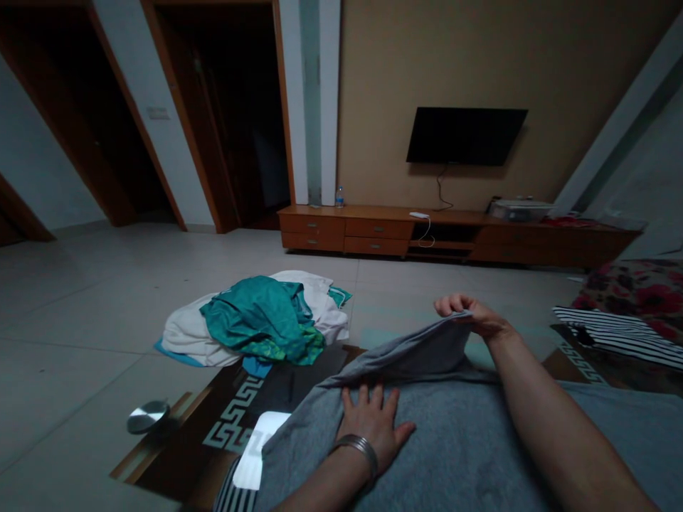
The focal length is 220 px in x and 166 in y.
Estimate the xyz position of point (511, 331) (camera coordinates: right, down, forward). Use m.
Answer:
(0.282, 0.166, 0.355)

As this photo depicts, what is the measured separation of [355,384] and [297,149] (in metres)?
2.034

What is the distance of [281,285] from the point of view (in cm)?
57.7

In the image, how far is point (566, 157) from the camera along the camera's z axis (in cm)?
161.4

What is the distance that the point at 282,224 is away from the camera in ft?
5.925

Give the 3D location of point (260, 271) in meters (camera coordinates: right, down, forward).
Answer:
(-0.614, 0.158, 1.704)

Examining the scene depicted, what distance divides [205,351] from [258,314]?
135 mm

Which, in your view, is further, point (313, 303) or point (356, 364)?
point (313, 303)

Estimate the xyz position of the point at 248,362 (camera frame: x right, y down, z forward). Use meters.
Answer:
(-0.188, 0.286, 0.441)

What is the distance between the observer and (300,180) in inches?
77.44

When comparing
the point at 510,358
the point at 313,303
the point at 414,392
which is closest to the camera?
the point at 510,358

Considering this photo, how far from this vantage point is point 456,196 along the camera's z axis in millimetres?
1916

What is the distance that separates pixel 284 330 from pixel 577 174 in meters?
2.453

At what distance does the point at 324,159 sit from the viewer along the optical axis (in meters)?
1.821

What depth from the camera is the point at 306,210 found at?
2.108m

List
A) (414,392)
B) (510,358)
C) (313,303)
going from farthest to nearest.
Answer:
(313,303), (414,392), (510,358)

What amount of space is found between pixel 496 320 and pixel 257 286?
510mm

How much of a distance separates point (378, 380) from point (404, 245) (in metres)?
1.488

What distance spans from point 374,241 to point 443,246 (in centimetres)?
54.2

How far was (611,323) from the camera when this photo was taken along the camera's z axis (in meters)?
0.579

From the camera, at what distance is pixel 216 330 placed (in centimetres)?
45.8

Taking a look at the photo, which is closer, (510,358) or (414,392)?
(510,358)
